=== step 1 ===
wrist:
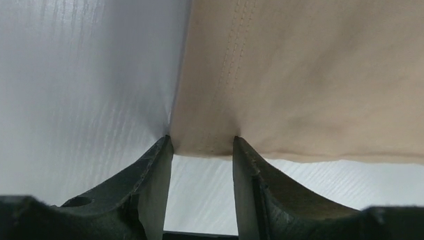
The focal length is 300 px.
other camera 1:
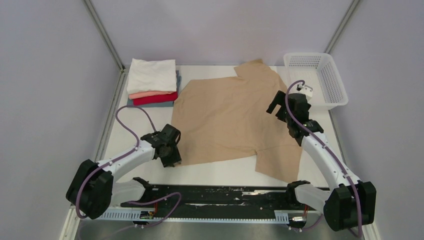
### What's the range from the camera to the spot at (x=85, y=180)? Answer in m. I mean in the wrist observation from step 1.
0.158 m

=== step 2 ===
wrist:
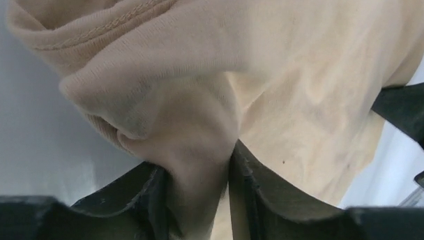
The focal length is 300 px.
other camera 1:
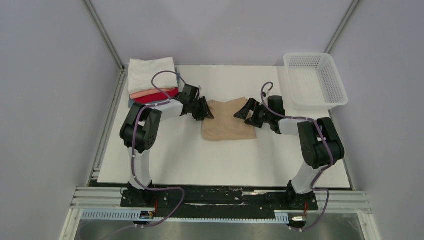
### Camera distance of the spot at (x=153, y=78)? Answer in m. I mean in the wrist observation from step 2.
0.102 m

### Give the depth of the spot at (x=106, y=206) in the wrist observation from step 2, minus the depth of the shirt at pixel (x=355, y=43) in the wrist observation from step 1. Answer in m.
-0.062 m

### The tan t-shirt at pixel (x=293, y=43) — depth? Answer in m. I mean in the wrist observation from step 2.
0.146 m

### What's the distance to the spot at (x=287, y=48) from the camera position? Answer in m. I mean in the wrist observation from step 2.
0.144 m

